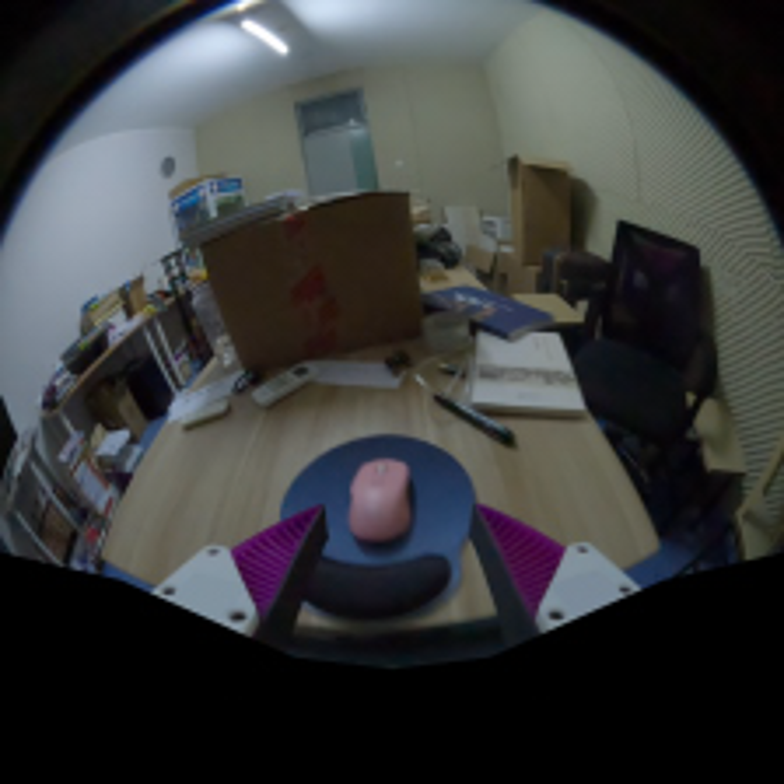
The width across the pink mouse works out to 6 centimeters.
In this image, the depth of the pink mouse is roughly 29 centimeters.
